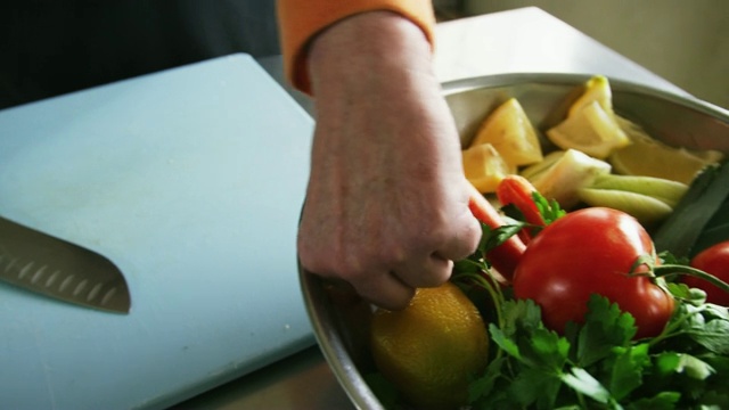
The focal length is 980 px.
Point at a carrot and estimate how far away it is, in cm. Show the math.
Pixel: (505, 249)
Edge pixels: (474, 188), (513, 276)
Apparent size = sqrt((513 - 474)^2 + (276 - 188)^2) = 96 px
Physical size ≈ 5.5 cm
Depth = focal length * physical size / apparent size = 980 * 5.5 / 96 = 56.1 cm
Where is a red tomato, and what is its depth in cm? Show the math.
Pixel: (591, 270)
Edge pixels: (523, 255), (672, 296)
Apparent size = sqrt((672 - 523)^2 + (296 - 255)^2) = 155 px
Physical size ≈ 7.8 cm
Depth = focal length * physical size / apparent size = 980 * 7.8 / 155 = 49.3 cm
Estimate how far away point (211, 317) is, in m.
0.609
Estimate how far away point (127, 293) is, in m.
0.622
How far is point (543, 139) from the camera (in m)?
0.701
